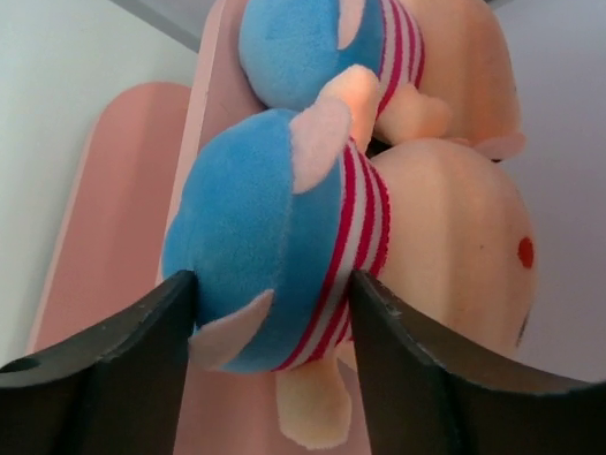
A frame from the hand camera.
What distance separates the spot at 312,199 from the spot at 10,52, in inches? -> Just about 13 inches.
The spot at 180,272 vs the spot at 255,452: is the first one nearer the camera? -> Yes
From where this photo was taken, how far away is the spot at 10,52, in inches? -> 13 inches.
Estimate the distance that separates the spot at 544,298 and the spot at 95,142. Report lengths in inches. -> Approximately 14 inches.
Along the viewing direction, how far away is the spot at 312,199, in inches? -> It's about 5 inches away.
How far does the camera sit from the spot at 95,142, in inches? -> Looks like 13 inches.
